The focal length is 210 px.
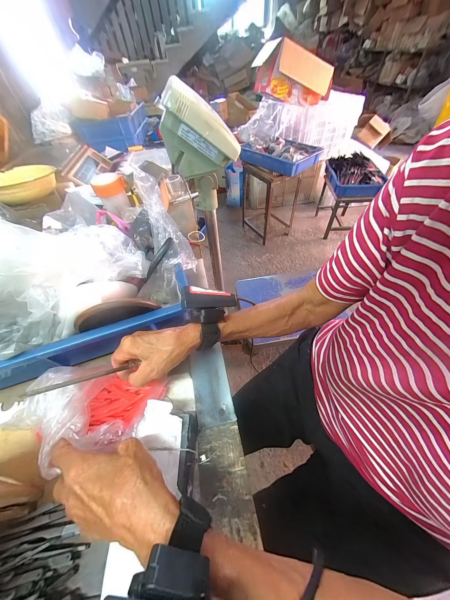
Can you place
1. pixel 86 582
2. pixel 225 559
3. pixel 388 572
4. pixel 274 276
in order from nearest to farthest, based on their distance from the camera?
1. pixel 225 559
2. pixel 86 582
3. pixel 388 572
4. pixel 274 276

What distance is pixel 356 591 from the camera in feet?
0.433

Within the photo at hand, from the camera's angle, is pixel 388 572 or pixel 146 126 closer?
pixel 388 572

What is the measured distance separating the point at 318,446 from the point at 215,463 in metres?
0.188

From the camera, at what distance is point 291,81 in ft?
4.127

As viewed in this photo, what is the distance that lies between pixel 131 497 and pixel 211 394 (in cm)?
15.3

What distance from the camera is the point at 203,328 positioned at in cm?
26.1

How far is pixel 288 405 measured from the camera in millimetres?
386

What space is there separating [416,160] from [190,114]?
342mm

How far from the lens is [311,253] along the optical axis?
54.88 inches

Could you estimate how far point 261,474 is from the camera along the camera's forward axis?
0.715 meters

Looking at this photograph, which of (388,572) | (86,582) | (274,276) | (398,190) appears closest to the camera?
(398,190)

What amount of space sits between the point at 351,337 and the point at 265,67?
175.7 centimetres

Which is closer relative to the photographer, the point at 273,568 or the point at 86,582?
the point at 273,568

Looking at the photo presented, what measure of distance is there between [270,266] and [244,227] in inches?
19.62

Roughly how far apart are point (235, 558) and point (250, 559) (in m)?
0.010

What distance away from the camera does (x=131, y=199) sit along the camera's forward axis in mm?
562

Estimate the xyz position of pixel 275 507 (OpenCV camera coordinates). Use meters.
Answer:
(0.083, 0.342, 0.341)

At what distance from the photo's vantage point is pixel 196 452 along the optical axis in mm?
257

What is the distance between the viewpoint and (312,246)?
4.734 feet

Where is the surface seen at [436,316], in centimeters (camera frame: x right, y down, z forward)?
(17.7, 1.4, 17.3)

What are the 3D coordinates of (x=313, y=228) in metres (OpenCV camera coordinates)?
(0.670, -0.538, 1.560)

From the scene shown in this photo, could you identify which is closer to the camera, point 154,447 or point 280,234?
point 154,447
